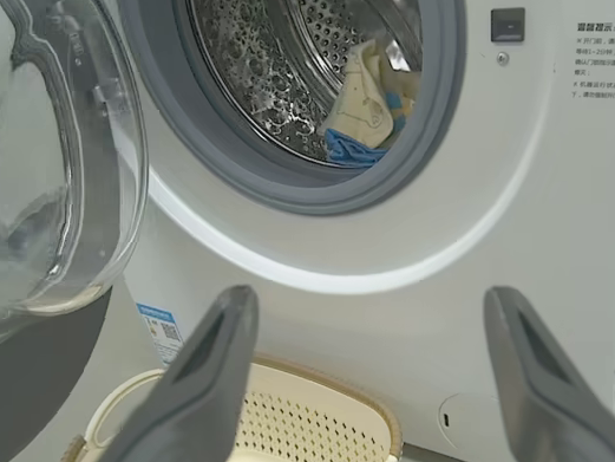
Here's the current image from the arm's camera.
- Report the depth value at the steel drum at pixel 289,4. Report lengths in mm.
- That's 828 mm.
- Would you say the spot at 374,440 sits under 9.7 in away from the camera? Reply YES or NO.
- NO
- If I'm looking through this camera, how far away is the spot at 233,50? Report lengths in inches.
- Depth: 26.9 in.
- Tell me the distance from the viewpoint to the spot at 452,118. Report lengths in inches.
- 16.9 in, roughly.
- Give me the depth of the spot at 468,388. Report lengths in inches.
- It's about 20.2 in away.
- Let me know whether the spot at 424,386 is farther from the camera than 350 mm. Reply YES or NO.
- YES
